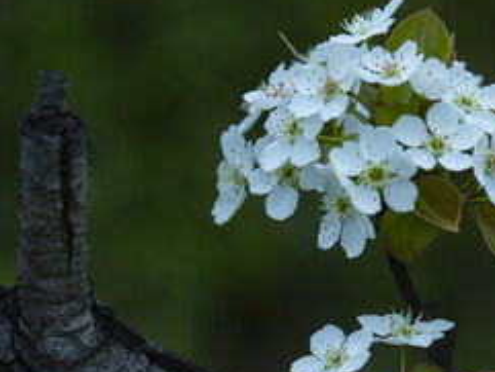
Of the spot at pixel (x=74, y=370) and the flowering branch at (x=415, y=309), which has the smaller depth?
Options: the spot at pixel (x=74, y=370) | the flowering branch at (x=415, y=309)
the spot at pixel (x=74, y=370)
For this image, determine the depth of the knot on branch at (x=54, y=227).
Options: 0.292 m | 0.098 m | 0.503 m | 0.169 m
0.503 m
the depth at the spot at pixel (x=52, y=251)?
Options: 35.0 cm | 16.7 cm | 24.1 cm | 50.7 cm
50.7 cm
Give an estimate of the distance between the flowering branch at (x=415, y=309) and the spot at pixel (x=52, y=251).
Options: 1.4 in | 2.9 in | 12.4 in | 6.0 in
6.0 in
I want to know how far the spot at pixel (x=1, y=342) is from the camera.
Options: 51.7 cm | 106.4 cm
51.7 cm
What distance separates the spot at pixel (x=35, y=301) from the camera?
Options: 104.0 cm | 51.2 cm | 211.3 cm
51.2 cm
